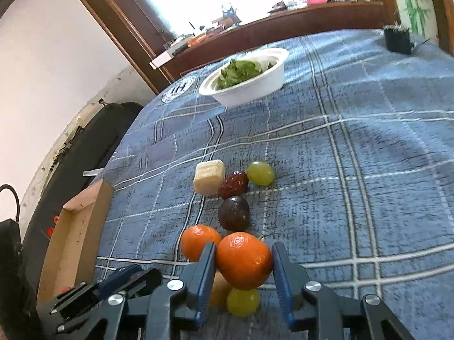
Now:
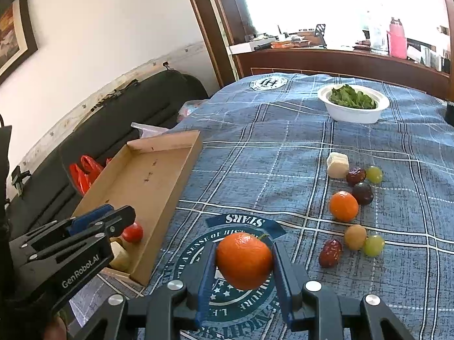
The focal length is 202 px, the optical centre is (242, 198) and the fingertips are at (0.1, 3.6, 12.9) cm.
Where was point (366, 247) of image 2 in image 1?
[228, 306]
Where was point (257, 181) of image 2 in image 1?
[141, 223]
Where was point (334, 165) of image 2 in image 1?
[197, 183]
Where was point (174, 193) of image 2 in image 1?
[86, 255]
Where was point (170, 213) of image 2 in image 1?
[91, 273]
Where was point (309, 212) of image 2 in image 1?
[177, 255]
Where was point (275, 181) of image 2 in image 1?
[154, 219]
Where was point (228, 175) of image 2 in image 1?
[124, 221]
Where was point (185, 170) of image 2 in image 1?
[91, 227]
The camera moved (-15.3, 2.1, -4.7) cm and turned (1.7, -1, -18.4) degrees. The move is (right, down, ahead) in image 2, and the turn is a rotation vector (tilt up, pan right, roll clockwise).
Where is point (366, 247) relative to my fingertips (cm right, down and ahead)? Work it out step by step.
In image 1: (228, 306)
Lens distortion: too large to triangulate
Depth ≈ 16.8 cm
Right of the camera ≈ 12.2 cm
Down from the camera ≈ 4.9 cm
Offset = (right, down, depth) - fingertips = (12.2, 4.9, 16.8) - (0.1, 3.6, 12.9) = (12.1, 1.3, 3.9) cm
If I closed now, would that point be between the fingertips? no
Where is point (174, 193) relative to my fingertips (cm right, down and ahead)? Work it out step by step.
In image 1: (86, 255)
Lens distortion: too large to triangulate
Depth ≈ 27.9 cm
Right of the camera ≈ -9.8 cm
Down from the camera ≈ -0.6 cm
Offset = (right, down, depth) - fingertips = (-9.8, -0.6, 27.9) - (0.1, 3.6, 12.9) = (-9.9, -4.2, 15.0) cm
If I closed now, would that point be between the fingertips? no
